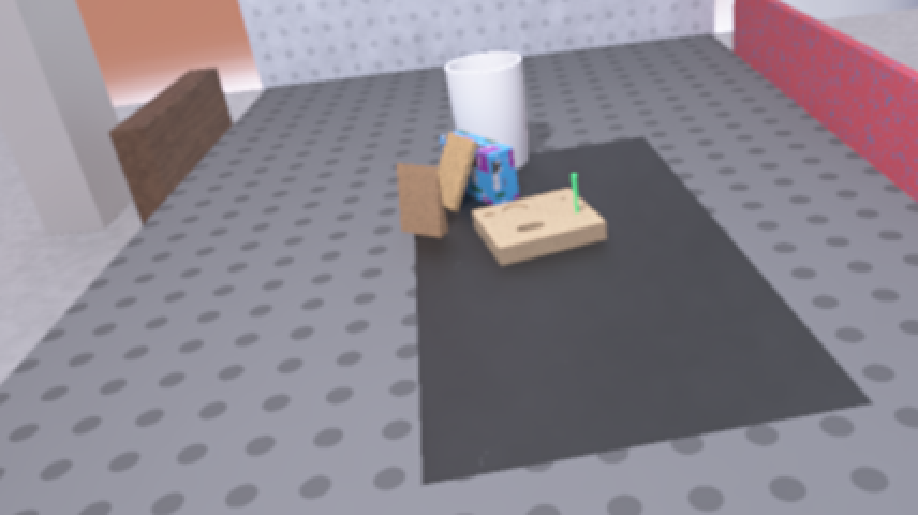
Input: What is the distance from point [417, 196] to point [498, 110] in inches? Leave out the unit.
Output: 8.1
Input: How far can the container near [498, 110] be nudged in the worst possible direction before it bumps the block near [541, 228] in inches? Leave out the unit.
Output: 6.2
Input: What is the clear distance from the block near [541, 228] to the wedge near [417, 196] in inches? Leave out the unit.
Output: 1.4
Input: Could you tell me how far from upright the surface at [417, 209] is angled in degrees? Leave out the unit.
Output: 11
